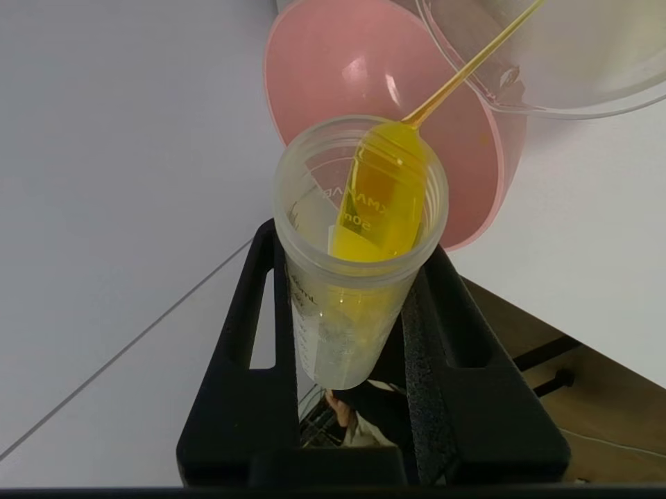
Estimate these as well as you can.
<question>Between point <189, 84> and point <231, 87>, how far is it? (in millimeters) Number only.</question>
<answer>37</answer>
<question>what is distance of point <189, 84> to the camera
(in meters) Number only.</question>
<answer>0.290</answer>
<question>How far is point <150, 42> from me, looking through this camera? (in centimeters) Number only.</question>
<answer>25.6</answer>
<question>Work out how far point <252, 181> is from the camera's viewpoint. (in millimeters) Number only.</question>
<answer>386</answer>
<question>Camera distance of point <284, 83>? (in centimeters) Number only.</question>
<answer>26.1</answer>
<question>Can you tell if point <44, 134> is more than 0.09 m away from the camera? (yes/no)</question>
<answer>yes</answer>
